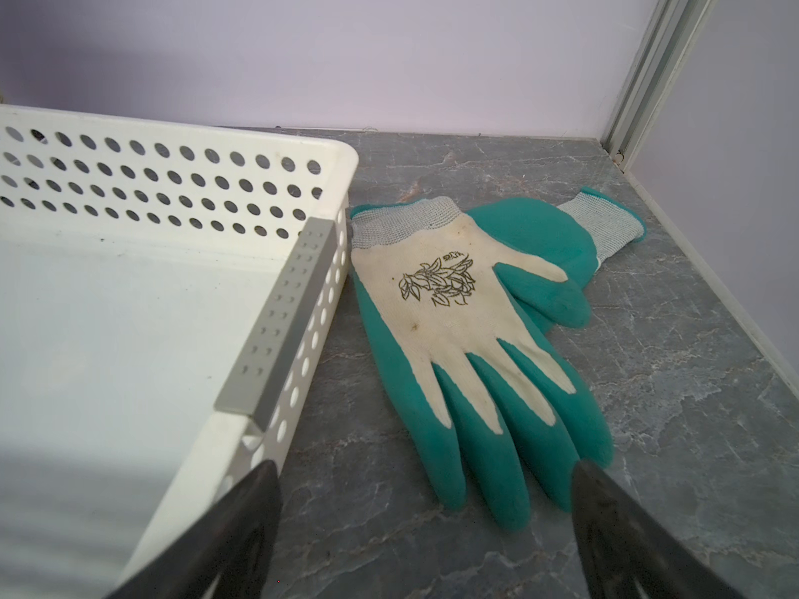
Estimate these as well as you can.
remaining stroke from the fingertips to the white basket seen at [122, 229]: 16.5 centimetres.
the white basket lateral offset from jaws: Left 21.3 centimetres.
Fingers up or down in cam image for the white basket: Up.
